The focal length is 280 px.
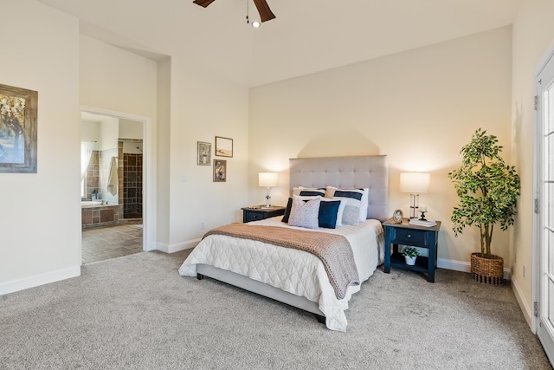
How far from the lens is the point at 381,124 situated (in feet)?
13.9

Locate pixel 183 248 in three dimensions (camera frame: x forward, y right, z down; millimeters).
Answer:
(4609, -1548, 1042)

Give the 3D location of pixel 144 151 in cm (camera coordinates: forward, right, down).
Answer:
(452, -214, -55)

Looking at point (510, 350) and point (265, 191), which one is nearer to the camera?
point (510, 350)

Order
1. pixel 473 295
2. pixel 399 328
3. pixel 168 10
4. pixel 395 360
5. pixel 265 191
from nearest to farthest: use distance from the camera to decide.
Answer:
1. pixel 395 360
2. pixel 399 328
3. pixel 473 295
4. pixel 168 10
5. pixel 265 191

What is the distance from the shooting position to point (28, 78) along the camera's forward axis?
298cm

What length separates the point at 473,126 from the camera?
3.56 meters

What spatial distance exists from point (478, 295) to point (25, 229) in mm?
4819

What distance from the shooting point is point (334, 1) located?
12.0 ft

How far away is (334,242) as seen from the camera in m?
2.70

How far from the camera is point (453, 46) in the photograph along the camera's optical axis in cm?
367

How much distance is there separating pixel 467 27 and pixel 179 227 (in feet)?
16.0

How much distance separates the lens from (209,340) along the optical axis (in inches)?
82.4

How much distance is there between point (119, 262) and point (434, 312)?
3.90 metres

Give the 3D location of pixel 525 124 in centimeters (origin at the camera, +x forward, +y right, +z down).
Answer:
(262, 233, -57)

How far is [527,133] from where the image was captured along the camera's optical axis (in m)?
2.54

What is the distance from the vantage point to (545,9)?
2082 mm

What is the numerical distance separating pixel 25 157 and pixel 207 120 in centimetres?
261

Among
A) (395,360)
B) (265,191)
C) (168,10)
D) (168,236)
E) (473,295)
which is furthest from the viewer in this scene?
(265,191)

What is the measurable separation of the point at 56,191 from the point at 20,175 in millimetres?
368

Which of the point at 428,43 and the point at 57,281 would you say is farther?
the point at 428,43

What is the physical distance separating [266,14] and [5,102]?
2853 millimetres

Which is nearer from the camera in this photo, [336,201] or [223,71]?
[336,201]
